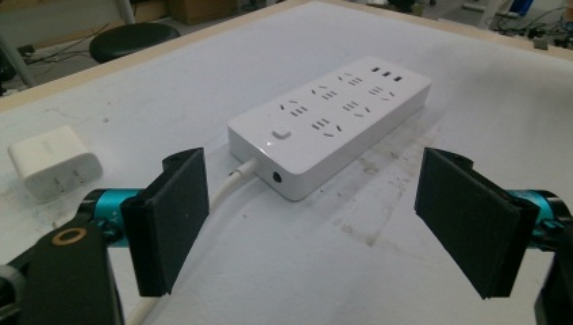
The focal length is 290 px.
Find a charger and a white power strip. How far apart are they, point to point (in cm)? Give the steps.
Charger: pixel (56, 165), depth ≈ 20.9 cm
White power strip: pixel (307, 132), depth ≈ 24.0 cm
Gap across the image ≈ 18.5 cm
Depth gap = 24.0 − 20.9 = 3.1 cm
Straight-line distance = √(gap across the image² + depth gap²) = √(18.5² + 3.1²) = 18.8 cm
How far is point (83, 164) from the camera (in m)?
0.222
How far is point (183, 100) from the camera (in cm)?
32.5
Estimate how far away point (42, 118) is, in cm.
29.4
